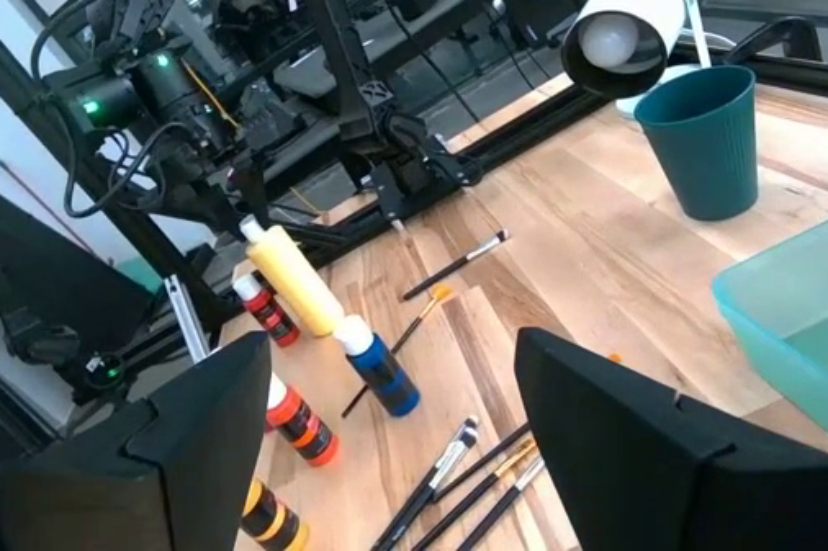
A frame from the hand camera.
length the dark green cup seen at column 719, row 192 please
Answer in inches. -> 4.8 in
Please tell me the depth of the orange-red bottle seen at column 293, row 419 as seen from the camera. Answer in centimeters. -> 44.5 cm
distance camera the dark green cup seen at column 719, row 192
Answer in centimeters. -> 42.4 cm
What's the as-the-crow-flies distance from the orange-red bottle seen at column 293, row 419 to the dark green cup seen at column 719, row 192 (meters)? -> 0.395 m
